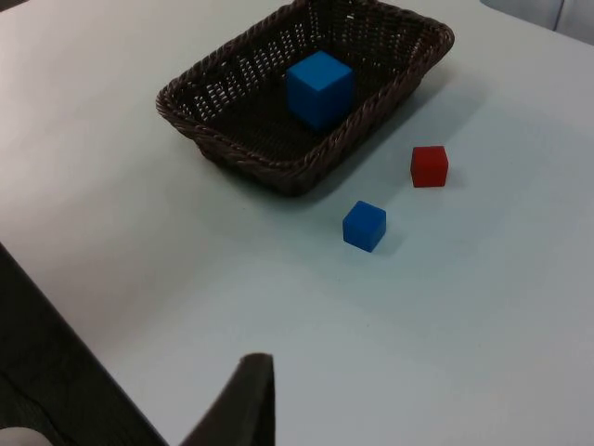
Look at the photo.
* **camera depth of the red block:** 536 mm
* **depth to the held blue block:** not found
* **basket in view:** yes
